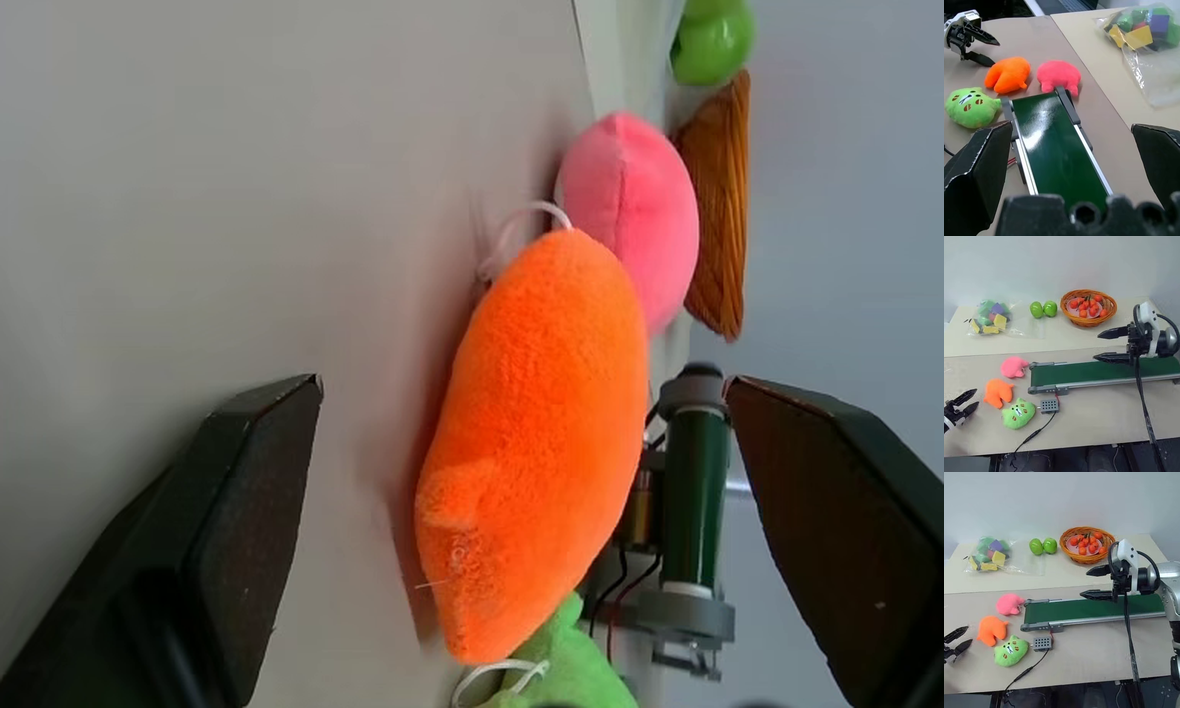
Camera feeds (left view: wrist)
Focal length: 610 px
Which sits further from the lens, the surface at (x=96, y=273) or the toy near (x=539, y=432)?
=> toy near (x=539, y=432)
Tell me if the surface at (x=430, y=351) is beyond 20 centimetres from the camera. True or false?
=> False
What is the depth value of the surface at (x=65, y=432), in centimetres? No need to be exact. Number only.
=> 7
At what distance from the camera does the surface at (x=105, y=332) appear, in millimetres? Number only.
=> 73
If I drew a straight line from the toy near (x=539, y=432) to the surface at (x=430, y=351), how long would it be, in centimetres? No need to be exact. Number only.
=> 4
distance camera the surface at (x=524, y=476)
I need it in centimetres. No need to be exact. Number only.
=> 13
